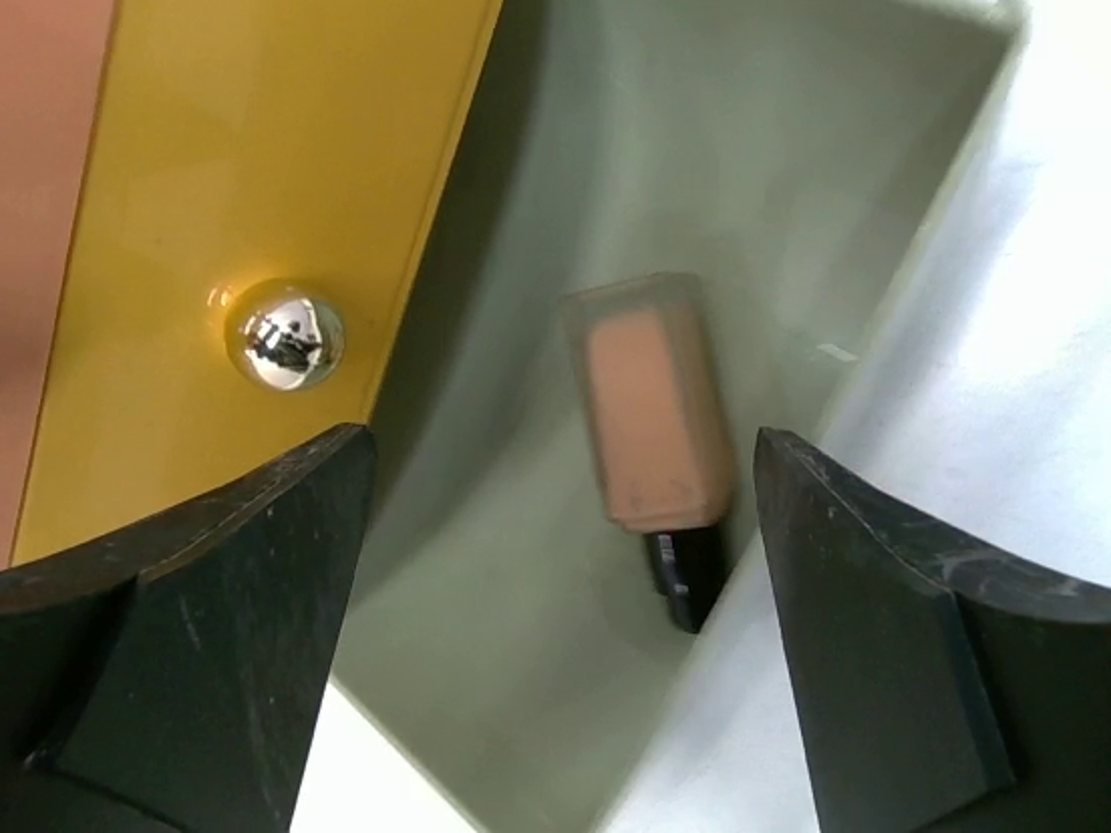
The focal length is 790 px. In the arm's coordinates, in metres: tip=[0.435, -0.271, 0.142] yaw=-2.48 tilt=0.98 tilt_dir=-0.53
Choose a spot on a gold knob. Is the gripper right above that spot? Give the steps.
Gold knob: pixel (284, 335)
Going straight down, the gripper lands at: (710, 418)
Offset right in the picture ≈ -0.050 m
Offset up in the picture ≈ 0.021 m
Picture right, in the arm's axes = (cos(yaw), sin(yaw)) = (cos(-2.48), sin(-2.48)) = (-0.789, -0.614)
Picture up, in the arm's axes = (-sin(yaw), cos(yaw)) = (0.614, -0.789)
Move = offset right × picture right + offset up × picture up = -0.050 × (-0.789, -0.614) + 0.021 × (0.614, -0.789) = (0.052, 0.014) m
Goal = tip + move = (0.435, -0.271) + (0.052, 0.014) = (0.487, -0.257) m
Length of the move = √(0.052² + 0.014²) = 0.054 m
Lined up (within 0.02 m)? 0.054 ≥ 0.02, so no
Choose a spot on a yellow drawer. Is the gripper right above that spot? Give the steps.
Yellow drawer: pixel (306, 13)
Going straight down, the gripper lands at: (710, 418)
Offset right in the picture ≈ -0.035 m
Offset up in the picture ≈ 0.078 m
Picture right, in the arm's axes = (cos(yaw), sin(yaw)) = (cos(-2.48), sin(-2.48)) = (-0.789, -0.614)
Picture up, in the arm's axes = (-sin(yaw), cos(yaw)) = (0.614, -0.789)
Move = offset right × picture right + offset up × picture up = -0.035 × (-0.789, -0.614) + 0.078 × (0.614, -0.789) = (0.076, -0.040) m
Goal = tip + move = (0.435, -0.271) + (0.076, -0.040) = (0.511, -0.311) m
Length of the move = √(0.076² + (-0.040)²) = 0.086 m
Lined up (within 0.02 m)? 0.086 ≥ 0.02, so no
